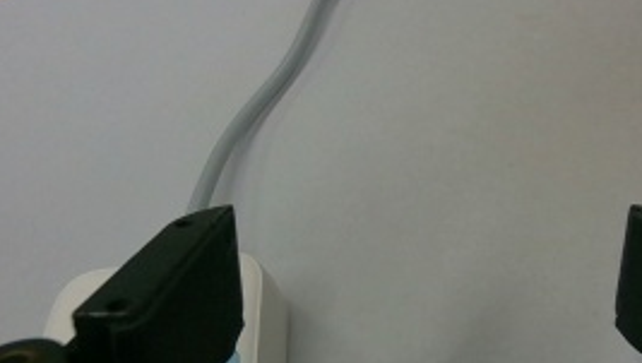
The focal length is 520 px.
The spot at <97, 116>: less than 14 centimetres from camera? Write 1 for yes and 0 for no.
0
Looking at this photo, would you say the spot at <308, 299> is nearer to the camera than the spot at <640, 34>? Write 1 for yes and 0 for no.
1
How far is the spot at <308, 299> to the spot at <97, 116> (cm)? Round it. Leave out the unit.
16
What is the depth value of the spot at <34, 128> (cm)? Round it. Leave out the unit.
29
